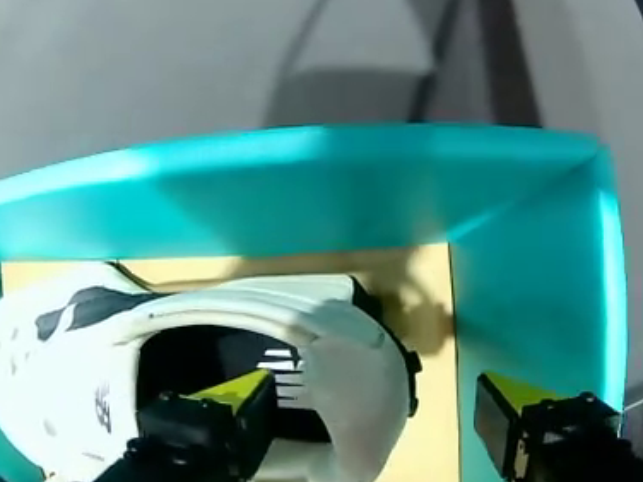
From the camera's viewpoint, the farther of the surface at x=450, y=161 and the surface at x=339, y=48 is the surface at x=339, y=48.
The camera sees the surface at x=359, y=240 at a depth of 18 centimetres.
distance from the surface at x=329, y=170 to the surface at x=359, y=240 is roughly 10 centimetres
Weighing the surface at x=397, y=88 against the surface at x=329, y=170 for camera distance, the nearer is the surface at x=329, y=170.
The real-world distance between the surface at x=450, y=161 and the surface at x=436, y=101 is approximately 17 centimetres.
From the viewpoint of this photo, the surface at x=399, y=137 is 8 centimetres away.
